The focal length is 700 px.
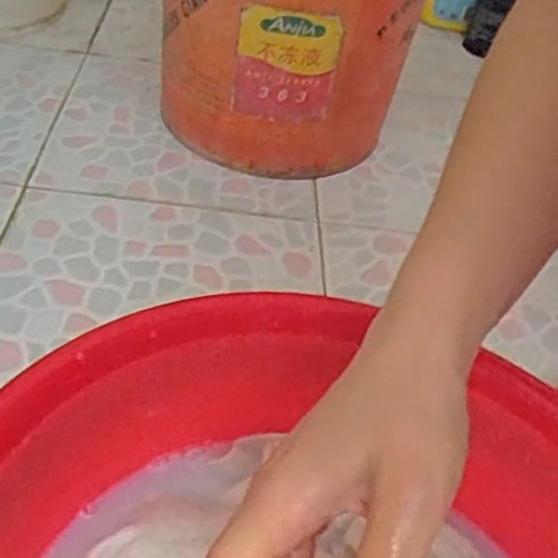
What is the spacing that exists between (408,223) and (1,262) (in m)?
0.394

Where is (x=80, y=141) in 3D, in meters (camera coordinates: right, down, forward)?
(-0.215, -0.149, 0.728)

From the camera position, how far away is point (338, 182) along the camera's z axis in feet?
2.488

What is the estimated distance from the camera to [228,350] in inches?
16.22

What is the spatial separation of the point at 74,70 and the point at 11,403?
1.978ft

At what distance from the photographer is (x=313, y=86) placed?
2.193ft

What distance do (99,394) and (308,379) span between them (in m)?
0.128

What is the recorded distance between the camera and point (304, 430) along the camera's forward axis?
0.263 meters

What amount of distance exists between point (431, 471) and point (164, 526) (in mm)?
203

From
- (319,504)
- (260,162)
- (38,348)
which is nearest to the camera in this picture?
(319,504)

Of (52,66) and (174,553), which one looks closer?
(174,553)

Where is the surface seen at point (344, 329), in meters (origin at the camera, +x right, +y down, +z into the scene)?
(0.038, 0.029, 0.425)

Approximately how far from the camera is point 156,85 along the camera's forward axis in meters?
0.841

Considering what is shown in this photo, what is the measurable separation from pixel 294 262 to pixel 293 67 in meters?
0.185

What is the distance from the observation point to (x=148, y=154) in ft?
2.407

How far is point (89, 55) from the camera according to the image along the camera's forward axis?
865 millimetres

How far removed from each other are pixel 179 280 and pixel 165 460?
205 mm

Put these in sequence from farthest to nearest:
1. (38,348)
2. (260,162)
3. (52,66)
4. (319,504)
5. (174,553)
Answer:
(52,66) > (260,162) > (38,348) > (174,553) > (319,504)

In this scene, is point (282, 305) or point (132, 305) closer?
point (282, 305)

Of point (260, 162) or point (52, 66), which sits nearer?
point (260, 162)

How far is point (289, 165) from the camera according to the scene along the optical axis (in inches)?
28.98

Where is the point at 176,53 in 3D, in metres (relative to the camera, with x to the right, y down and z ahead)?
(-0.105, -0.233, 0.693)

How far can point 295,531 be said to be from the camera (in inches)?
9.65
